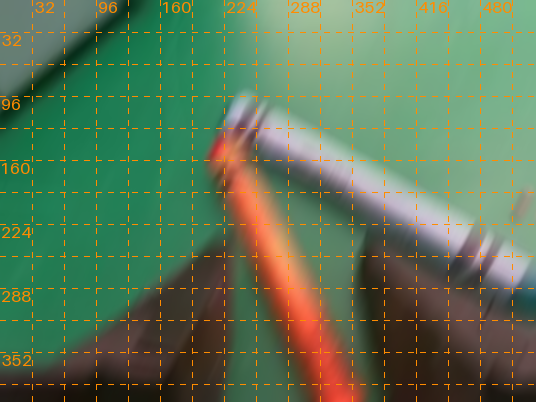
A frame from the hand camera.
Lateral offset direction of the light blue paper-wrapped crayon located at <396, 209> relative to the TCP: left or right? Right
